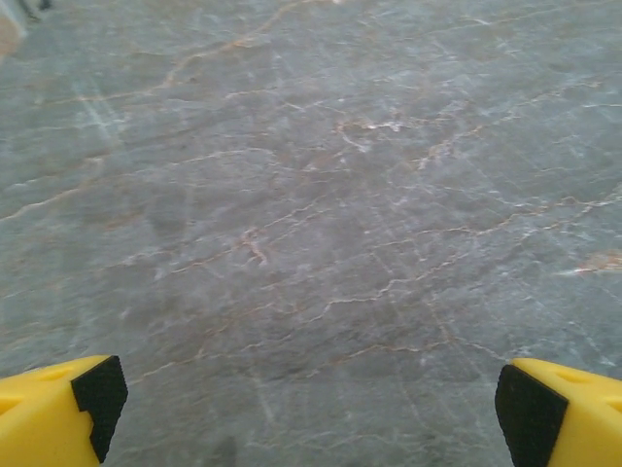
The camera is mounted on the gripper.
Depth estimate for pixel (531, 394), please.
81 millimetres
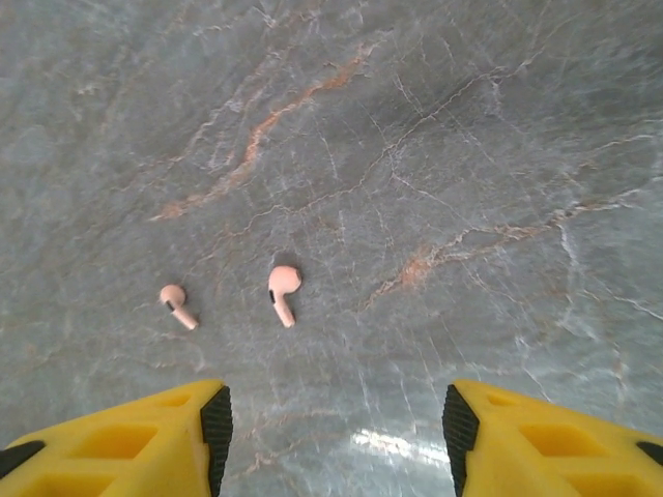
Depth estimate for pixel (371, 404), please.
200 millimetres
